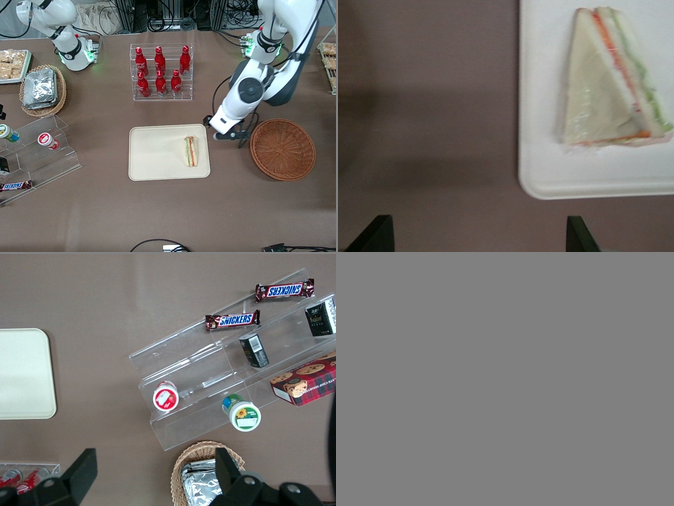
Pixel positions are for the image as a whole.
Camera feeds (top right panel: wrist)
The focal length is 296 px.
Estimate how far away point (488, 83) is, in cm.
31.9
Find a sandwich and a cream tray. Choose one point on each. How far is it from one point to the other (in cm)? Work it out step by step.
Sandwich: pixel (608, 84), depth ≈ 29.4 cm
Cream tray: pixel (526, 91), depth ≈ 32.0 cm
Offset across the image ≈ 8.0 cm
Depth offset = 32.0 − 29.4 = 2.6 cm
Straight-line distance = √(offset across the image² + depth offset²) = √(8.0² + 2.6²) = 8.4 cm
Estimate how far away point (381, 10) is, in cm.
29.2
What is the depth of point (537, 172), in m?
0.345
